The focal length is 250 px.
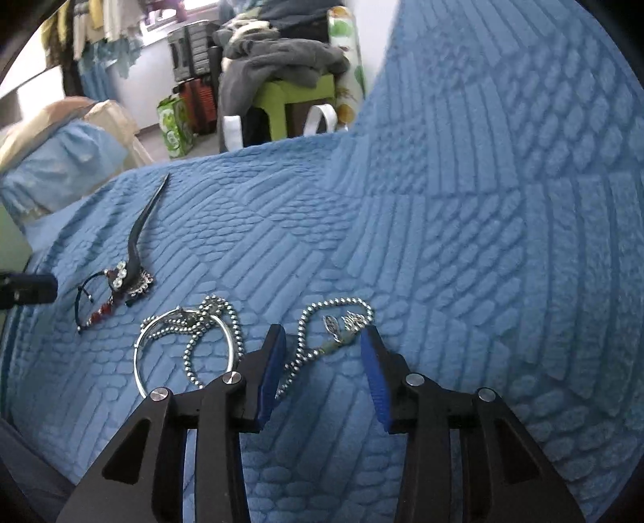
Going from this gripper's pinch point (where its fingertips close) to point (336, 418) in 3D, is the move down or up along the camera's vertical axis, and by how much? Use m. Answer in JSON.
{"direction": "down", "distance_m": 0.034}

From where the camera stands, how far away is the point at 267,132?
23.42 inches

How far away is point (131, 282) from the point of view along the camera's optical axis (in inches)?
5.14

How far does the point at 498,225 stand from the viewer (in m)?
0.077

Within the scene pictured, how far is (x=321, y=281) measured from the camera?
150mm

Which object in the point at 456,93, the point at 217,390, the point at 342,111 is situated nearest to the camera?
the point at 217,390

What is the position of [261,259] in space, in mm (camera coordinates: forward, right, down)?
(160, -38, -6)

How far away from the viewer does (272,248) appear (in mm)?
166

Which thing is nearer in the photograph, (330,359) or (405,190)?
(330,359)

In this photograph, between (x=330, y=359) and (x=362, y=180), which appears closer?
(x=330, y=359)

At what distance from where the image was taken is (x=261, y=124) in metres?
0.576

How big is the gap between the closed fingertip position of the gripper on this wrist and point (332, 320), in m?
0.011

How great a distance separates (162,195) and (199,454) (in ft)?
0.793

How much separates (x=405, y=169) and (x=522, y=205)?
0.089 m

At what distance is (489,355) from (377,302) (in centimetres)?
7.1

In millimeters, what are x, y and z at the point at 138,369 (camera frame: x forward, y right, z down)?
(106, -105, 58)

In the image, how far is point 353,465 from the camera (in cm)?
8.5

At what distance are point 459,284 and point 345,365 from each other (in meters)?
0.067

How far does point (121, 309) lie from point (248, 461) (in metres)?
0.128

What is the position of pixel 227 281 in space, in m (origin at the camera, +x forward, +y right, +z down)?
(0.148, -0.057, 0.008)

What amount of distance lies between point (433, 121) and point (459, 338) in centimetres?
11.8

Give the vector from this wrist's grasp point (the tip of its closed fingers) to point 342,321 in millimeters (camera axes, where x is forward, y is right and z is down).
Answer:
(3, 11, -8)

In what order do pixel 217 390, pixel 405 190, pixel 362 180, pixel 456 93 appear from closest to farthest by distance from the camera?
pixel 217 390 → pixel 456 93 → pixel 405 190 → pixel 362 180

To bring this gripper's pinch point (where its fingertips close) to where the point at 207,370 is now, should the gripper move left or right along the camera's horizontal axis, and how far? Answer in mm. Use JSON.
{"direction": "left", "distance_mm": 59}

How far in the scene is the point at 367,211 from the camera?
0.172 meters

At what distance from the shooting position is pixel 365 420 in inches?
3.92

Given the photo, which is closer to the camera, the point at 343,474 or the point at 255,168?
the point at 343,474
